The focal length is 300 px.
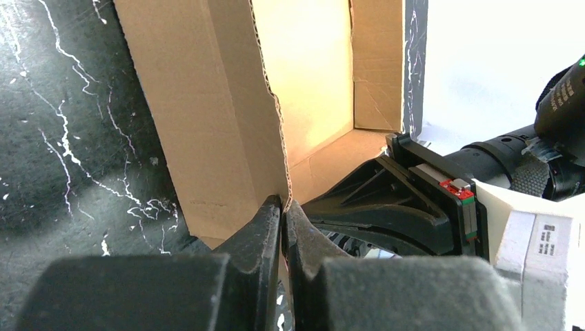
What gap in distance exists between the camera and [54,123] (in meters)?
0.151

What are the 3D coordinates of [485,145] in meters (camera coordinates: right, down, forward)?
(0.136, -0.015, 0.202)

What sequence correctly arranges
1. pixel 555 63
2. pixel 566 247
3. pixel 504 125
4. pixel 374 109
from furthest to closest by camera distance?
pixel 504 125, pixel 555 63, pixel 374 109, pixel 566 247

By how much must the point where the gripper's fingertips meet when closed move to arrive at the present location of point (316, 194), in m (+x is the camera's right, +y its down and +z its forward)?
(0.030, 0.007, 0.132)

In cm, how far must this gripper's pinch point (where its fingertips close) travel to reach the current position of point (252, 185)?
1.9

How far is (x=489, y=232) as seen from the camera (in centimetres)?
15.8

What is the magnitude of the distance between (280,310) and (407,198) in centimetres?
23.0

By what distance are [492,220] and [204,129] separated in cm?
15.8

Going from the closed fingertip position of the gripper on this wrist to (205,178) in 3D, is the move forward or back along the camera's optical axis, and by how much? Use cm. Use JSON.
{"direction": "forward", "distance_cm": 2.7}

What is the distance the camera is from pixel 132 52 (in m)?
0.165

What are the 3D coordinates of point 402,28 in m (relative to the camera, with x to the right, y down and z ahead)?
(0.122, -0.148, 0.313)

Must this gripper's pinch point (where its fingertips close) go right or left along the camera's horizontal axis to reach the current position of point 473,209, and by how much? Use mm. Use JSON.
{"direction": "right", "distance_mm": 102}

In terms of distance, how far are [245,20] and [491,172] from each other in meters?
0.174

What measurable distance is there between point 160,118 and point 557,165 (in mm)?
245

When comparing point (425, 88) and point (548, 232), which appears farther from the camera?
point (425, 88)

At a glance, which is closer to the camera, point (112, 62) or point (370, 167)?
point (112, 62)

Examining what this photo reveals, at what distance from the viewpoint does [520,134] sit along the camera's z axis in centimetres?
20.4

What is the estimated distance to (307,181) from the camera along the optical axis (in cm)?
29.7

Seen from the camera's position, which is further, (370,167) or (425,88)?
(425,88)

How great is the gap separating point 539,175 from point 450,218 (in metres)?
0.072

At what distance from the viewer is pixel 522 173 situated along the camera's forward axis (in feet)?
0.604

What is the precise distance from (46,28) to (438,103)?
0.647m

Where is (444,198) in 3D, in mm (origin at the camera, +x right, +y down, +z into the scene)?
(87, 17, 164)

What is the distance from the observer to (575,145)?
0.163m

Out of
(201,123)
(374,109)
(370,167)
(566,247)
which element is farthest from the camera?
(374,109)

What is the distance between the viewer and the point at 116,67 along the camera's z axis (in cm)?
16.8

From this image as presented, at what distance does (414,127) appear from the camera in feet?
1.941
